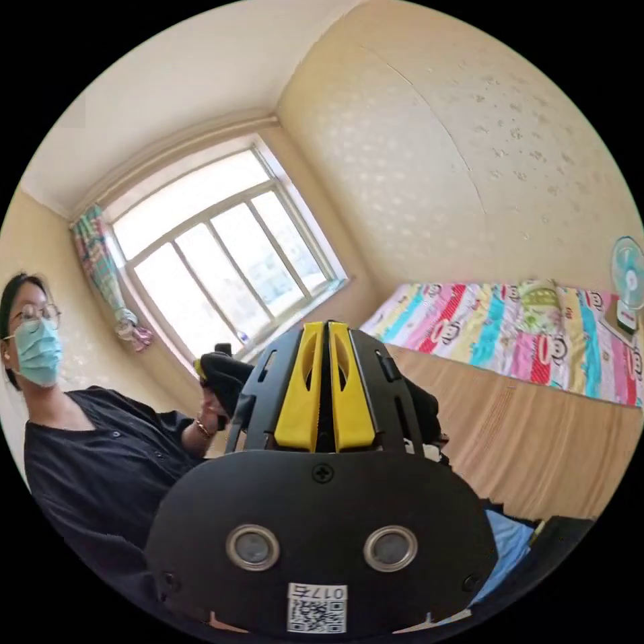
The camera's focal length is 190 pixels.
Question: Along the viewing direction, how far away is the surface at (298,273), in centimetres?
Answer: ~207.7cm

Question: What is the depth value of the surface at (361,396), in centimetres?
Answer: ~7.1cm

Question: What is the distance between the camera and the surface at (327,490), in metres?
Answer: ~0.038m

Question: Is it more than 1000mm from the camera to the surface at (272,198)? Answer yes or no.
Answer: yes

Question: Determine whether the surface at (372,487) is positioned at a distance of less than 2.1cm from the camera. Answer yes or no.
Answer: no

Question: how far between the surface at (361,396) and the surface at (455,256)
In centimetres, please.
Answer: ~167.9cm

